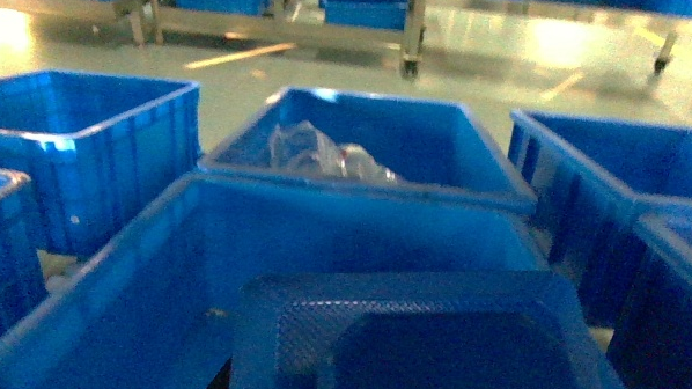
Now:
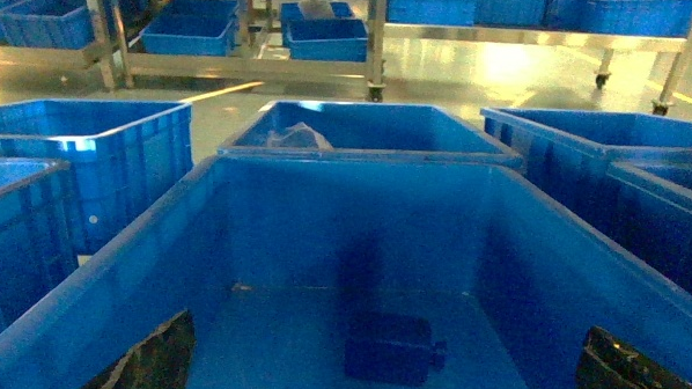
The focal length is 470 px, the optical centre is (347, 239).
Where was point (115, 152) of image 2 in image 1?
[100, 150]
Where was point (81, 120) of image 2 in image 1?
[89, 95]
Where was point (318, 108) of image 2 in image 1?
[333, 98]
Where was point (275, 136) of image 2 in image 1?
[281, 131]
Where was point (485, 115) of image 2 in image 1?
[515, 121]
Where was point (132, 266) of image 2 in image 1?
[39, 357]
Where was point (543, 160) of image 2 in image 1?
[568, 189]
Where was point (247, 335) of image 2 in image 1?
[209, 377]
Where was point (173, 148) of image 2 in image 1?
[174, 135]
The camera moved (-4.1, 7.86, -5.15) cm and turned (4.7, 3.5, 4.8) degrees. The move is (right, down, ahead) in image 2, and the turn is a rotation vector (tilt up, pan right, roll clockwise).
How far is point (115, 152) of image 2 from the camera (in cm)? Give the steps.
In image 1: (100, 150)
Lens distortion: small
Corrected for the turn = (100, 150) rotated by (-4.7, -3.5, -4.8) degrees = (60, 210)
Parallax in y = 210 − 152 = 58 px
Pixels from centre = 210 − 239 = -29 px
Depth = (focal length × move down − pixels from centre × move ahead) ÷ parallax = (470 × 7.86 − (-29) × (-5.15)) ÷ 58 = (3694.2 − 149.35) ÷ 58 = 3544.85 ÷ 58 = 61.1 cm
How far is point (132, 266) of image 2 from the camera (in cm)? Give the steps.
In image 1: (39, 357)
Lens distortion: small
Corrected for the turn = (39, 357) rotated by (-4.7, -3.5, -4.8) degrees = (0, 434)
Parallax in y = 434 − 266 = 168 px
Pixels from centre = 434 − 239 = 195 px
Depth = (focal length × move down − pixels from centre × move ahead) ÷ parallax = (470 × 7.86 − 195 × (-5.15)) ÷ 168 = (3694.2 − (-1004.25)) ÷ 168 = 4698.45 ÷ 168 = 28.0 cm
